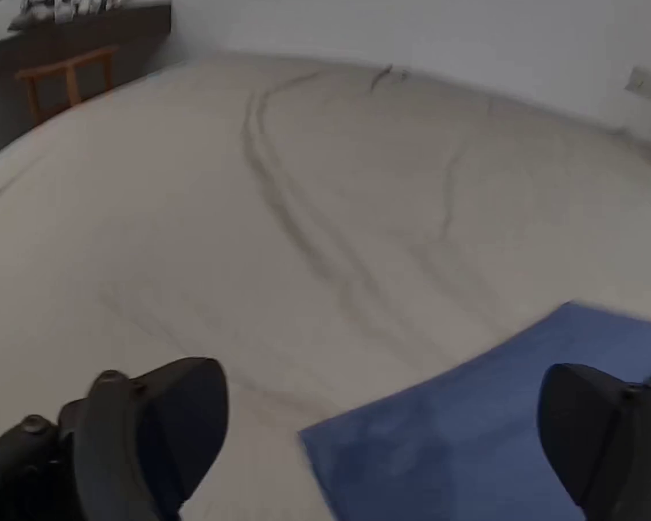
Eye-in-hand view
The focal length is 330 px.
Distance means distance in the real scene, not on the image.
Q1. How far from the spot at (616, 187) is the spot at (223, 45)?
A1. 55.0 inches.

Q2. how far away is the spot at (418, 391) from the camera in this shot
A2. 8.3 inches.

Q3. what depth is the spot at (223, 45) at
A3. 42.8 inches.

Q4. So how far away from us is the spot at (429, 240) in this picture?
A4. 13.1 inches.

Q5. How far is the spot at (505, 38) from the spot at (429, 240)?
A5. 39.9 inches.

